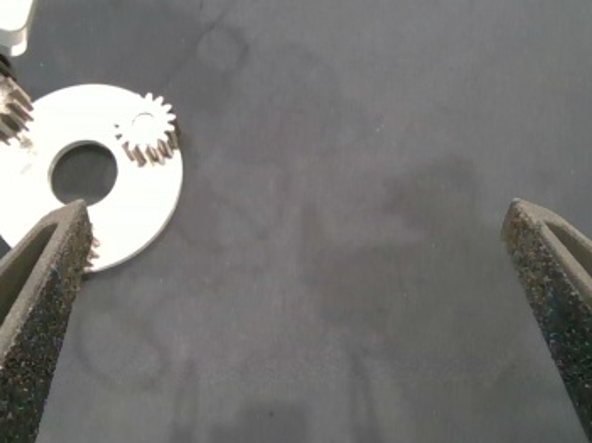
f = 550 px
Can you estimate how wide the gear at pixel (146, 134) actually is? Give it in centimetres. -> 4.2 centimetres
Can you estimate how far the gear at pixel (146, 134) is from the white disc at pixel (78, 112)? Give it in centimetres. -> Estimated: 6.4 centimetres.
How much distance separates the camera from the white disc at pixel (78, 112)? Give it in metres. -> About 0.396 metres from the camera.
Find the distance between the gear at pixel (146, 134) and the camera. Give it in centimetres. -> Looks like 37.0 centimetres.
